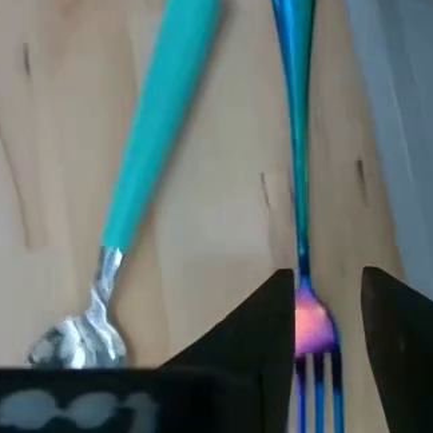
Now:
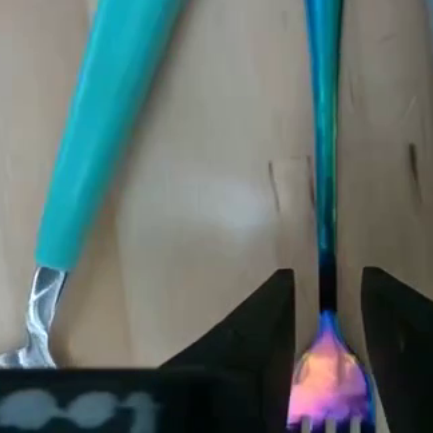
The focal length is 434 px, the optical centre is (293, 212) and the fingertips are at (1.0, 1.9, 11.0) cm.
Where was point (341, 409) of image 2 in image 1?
[315, 346]
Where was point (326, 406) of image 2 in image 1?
[304, 344]
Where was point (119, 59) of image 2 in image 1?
[163, 97]
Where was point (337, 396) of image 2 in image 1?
[311, 335]
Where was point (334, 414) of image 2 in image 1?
[311, 350]
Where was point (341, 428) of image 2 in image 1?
[317, 358]
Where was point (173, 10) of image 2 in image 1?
[200, 62]
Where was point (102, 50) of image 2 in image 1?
[151, 86]
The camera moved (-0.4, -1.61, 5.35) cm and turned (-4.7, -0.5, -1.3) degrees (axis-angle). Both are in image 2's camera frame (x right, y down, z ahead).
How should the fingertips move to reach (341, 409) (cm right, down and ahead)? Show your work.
Same point in image 1: (315, 346)
Lens distortion: small
Without the rotation = (315, 346) rotated by (4.7, 0.5, 1.3) degrees = (316, 308)
Parallax in y = 308 - 409 = -101 px
Pixels from centre = 308 - 212 = 96 px
Depth = (focal length * move down - pixels from centre * move ahead) / parallax = (434 * (-1.61) - 96 * 5.35) / (-101) = (-698.74 - 513.6) / (-101) = -1212.34 / (-101) = 12.0 cm
Right of the camera = (x - centre x) * depth / focal length = (341 - 293) * 12.0 / 434 = 1.3 cm
Down from the camera = (y - centre y) * depth / focal length = (409 - 212) * 12.0 / 434 = 5.4 cm
Offset = (right, down, depth) - fingertips = (1.3, 5.4, 12.0) - (1.0, 1.9, 11.0) = (0.3, 3.5, 1.0) cm
Is that point where the fingertips would close? no
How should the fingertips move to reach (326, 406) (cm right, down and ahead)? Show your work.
Same point in image 1: (304, 344)
Lens distortion: small
Without the rotation = (304, 344) rotated by (4.7, 0.5, 1.3) degrees = (305, 306)
Parallax in y = 306 - 406 = -100 px
Pixels from centre = 306 - 212 = 94 px
Depth = (focal length * move down - pixels from centre * move ahead) / parallax = (434 * (-1.61) - 94 * 5.35) / (-100) = (-698.74 - 502.9) / (-100) = -1201.64 / (-100) = 12.0 cm
Right of the camera = (x - centre x) * depth / focal length = (326 - 293) * 12.0 / 434 = 0.9 cm
Down from the camera = (y - centre y) * depth / focal length = (406 - 212) * 12.0 / 434 = 5.4 cm
Offset = (right, down, depth) - fingertips = (0.9, 5.4, 12.0) - (1.0, 1.9, 11.0) = (-0.1, 3.5, 1.0) cm
Is that point where the fingertips would close? no
